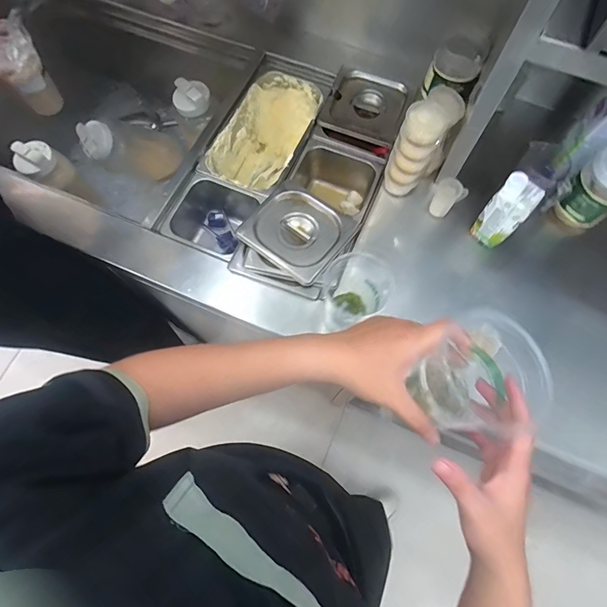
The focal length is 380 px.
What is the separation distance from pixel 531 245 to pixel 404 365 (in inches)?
23.51

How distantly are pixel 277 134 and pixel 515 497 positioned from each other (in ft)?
2.826

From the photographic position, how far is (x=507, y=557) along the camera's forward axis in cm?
29.7

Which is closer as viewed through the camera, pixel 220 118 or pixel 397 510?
pixel 220 118

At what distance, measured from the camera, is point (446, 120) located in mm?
584

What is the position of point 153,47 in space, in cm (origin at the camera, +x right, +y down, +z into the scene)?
(-42.6, -72.5, 107.7)

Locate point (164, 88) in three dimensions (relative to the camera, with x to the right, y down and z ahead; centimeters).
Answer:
(-42.5, -65.9, 116.7)

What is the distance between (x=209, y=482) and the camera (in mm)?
443

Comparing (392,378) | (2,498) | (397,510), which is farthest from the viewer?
(397,510)

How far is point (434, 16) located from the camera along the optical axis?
1237 mm

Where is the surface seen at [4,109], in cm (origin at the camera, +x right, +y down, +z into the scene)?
(-60.4, -39.1, 77.0)

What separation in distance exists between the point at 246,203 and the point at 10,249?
0.462 m

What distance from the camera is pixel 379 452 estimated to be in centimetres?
129.3

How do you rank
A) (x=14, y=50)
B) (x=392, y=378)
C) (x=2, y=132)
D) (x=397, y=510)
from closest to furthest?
(x=392, y=378) < (x=14, y=50) < (x=2, y=132) < (x=397, y=510)

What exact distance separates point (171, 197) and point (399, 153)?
1.501 ft

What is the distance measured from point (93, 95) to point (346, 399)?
3.931ft

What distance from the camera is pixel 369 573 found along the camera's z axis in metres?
0.609

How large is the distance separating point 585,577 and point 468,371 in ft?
5.200

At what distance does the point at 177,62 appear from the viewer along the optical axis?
1.136 meters

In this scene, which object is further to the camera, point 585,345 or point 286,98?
point 286,98

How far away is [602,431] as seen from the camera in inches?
28.25

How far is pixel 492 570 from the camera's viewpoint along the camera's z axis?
29.6 cm
